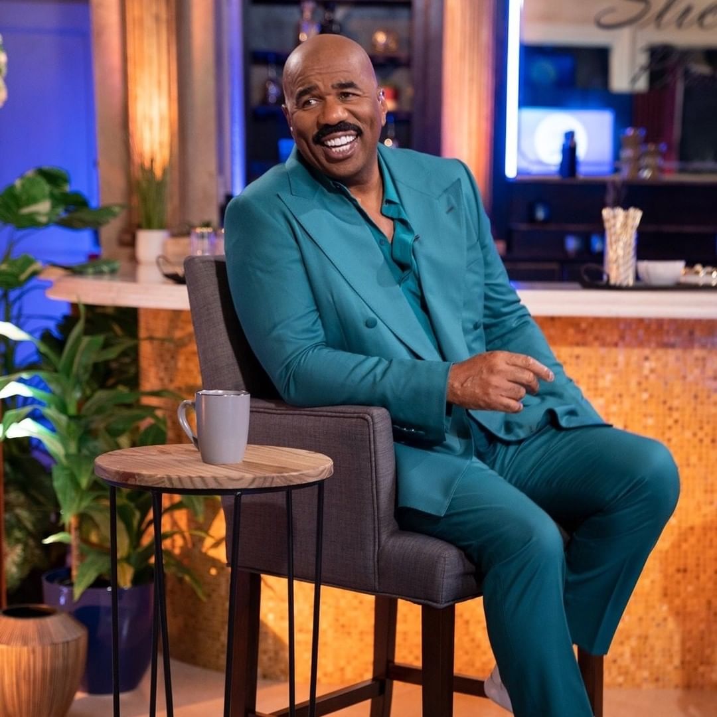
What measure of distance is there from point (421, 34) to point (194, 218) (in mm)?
2149

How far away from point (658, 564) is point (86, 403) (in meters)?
1.55

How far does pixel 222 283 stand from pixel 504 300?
0.59 m

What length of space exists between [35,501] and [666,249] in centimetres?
476

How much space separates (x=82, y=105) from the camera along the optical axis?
813 centimetres

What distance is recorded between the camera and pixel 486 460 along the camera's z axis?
2.28 meters

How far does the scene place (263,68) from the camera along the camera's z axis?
7.82 m

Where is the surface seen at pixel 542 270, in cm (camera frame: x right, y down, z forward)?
(114, -54, 729)

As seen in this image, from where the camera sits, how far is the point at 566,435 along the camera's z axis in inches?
88.6

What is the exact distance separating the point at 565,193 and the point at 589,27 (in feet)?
3.96

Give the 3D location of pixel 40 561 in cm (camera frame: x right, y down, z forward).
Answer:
(-101, 64, 374)

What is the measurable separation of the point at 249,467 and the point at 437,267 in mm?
721

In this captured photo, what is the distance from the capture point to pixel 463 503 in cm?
202

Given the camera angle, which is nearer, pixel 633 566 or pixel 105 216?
pixel 633 566

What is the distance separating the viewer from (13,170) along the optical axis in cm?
812

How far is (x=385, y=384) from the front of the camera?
6.77ft

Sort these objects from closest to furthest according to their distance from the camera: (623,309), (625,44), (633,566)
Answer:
1. (633,566)
2. (623,309)
3. (625,44)

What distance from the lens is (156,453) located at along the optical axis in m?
1.88

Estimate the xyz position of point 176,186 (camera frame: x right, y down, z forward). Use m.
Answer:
(-1.03, -0.97, 6.68)

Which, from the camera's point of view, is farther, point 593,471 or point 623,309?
point 623,309

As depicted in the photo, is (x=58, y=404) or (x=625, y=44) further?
(x=625, y=44)

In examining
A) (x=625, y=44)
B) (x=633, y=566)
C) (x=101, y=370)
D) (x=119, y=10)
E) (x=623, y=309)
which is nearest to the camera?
(x=633, y=566)

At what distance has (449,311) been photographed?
7.50 ft
